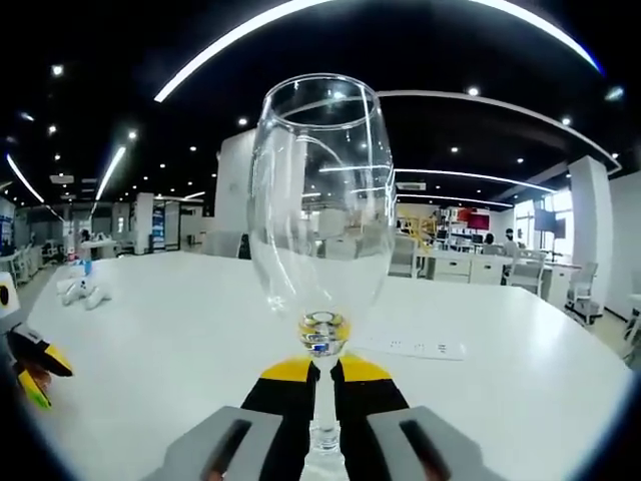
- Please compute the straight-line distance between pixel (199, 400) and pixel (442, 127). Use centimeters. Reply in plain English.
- A straight line from pixel (199, 400) to pixel (442, 127) would be 381.0 cm long.
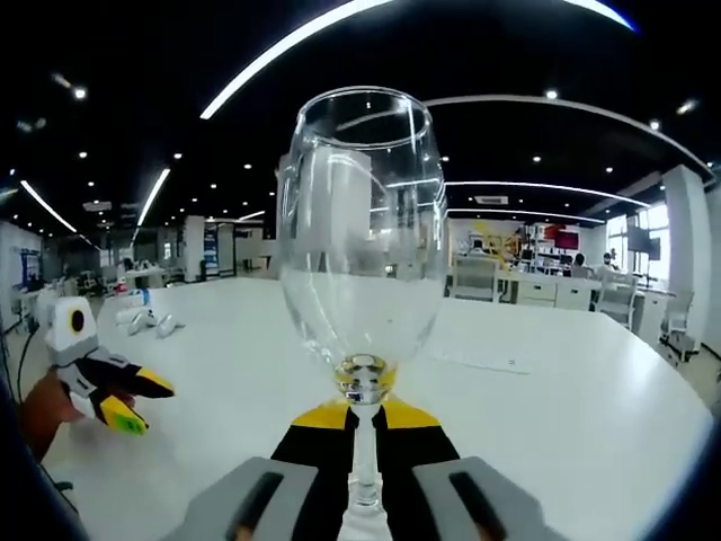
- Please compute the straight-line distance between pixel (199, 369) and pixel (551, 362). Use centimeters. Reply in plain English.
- A straight line from pixel (199, 369) to pixel (551, 362) would be 65.7 cm long.
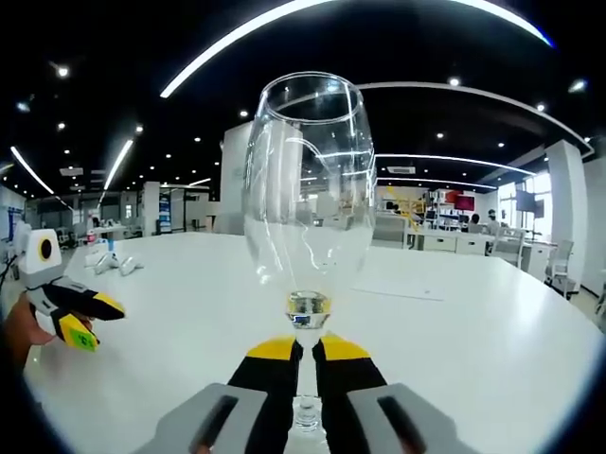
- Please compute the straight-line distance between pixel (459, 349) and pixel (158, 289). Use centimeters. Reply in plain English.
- A straight line from pixel (459, 349) to pixel (158, 289) would be 55.8 cm long.
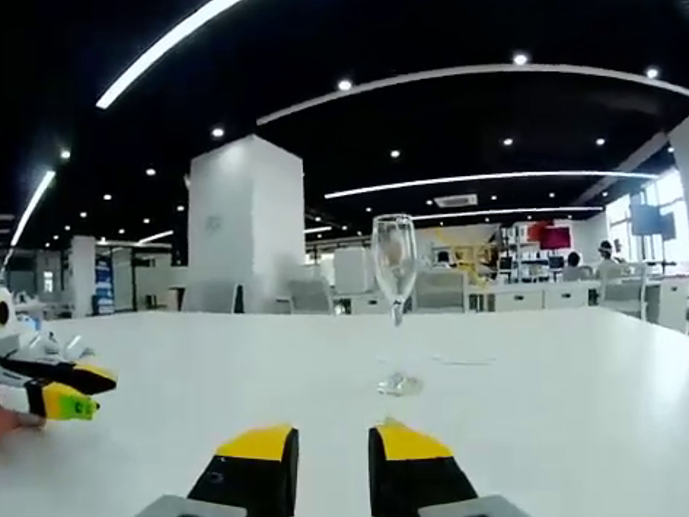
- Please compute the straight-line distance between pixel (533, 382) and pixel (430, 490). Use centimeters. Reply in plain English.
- A straight line from pixel (533, 382) to pixel (430, 490) would be 35.4 cm long.
